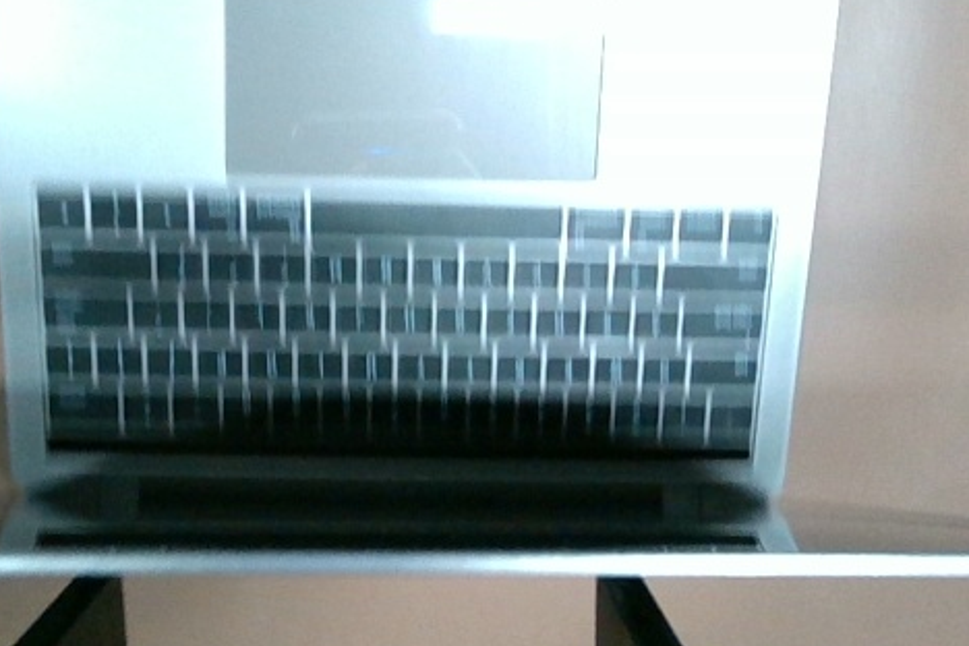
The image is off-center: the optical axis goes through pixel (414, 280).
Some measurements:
The camera defines the axes x right, y down, z forward. What's the position of the laptop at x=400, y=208 relative to it in inches?
[-0.2, -1.0, 11.7]
